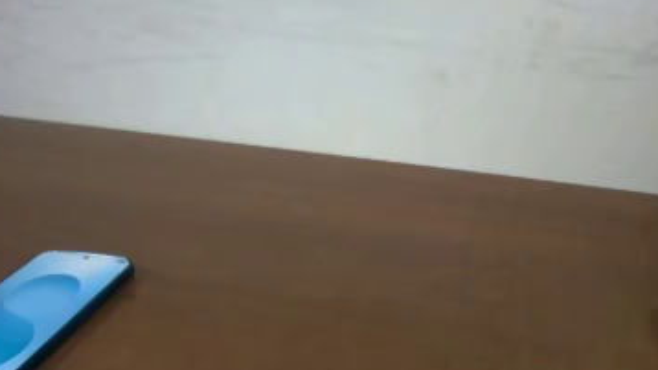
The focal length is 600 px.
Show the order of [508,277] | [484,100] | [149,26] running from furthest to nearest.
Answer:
[149,26], [484,100], [508,277]

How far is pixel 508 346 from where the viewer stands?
36.8cm

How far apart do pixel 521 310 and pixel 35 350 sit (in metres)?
0.307

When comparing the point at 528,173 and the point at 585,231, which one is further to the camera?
the point at 528,173

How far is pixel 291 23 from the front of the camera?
2.047 feet

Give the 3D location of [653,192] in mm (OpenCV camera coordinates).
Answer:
(332, 6, 573)

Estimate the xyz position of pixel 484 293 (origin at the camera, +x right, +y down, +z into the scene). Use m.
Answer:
(0.114, 0.079, 0.422)

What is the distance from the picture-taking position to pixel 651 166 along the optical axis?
56.5 cm

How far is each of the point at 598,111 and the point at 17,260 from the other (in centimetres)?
52.0

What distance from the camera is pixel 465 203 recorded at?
55.5 centimetres

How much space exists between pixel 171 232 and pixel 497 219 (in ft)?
0.924

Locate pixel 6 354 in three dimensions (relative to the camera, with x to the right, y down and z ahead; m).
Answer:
(-0.184, 0.099, 0.365)

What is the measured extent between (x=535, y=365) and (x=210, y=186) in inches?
14.07

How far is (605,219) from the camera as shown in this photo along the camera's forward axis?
0.524 meters

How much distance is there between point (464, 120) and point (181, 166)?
0.294 metres

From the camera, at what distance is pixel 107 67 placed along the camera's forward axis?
2.325 ft

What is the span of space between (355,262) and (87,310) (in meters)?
0.188

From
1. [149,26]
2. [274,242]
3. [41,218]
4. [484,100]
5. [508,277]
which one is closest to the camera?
[508,277]

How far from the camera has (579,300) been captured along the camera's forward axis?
0.412 m

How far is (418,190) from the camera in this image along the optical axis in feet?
1.906

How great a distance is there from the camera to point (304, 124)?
2.177 ft

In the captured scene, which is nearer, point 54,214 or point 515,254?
point 515,254
